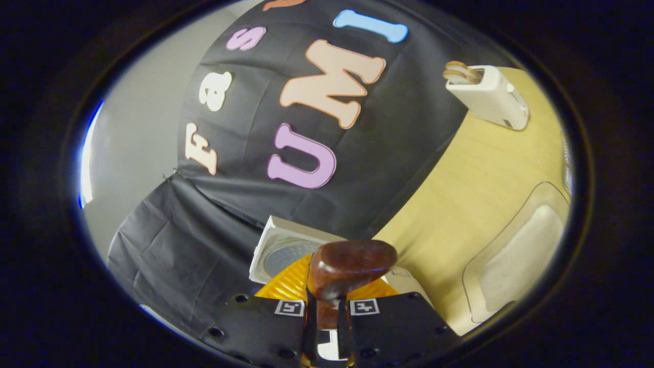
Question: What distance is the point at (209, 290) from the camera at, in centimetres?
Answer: 54.3 centimeters

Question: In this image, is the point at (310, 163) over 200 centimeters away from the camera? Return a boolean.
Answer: false

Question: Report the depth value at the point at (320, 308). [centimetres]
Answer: 7.3 centimeters

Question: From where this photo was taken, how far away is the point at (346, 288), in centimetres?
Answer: 6.7 centimeters

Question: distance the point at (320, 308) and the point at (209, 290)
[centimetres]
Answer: 96.8 centimeters

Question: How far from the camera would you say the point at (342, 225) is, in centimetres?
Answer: 73.6 centimeters

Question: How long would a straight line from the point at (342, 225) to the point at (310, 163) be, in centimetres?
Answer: 34.8 centimeters

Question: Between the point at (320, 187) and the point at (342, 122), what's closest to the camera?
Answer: the point at (342, 122)

